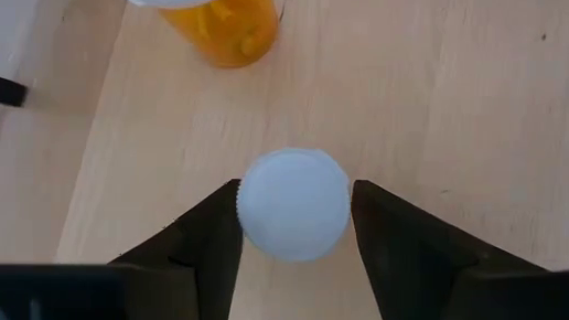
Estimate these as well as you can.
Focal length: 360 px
sideways offset of the white cap seen at 253,212 from fingertips = 0.013 m left
the small white-capped bottle seen at 294,203 fingertip range = 0.027 m
camera depth of the white cap seen at 253,212 = 0.084 m
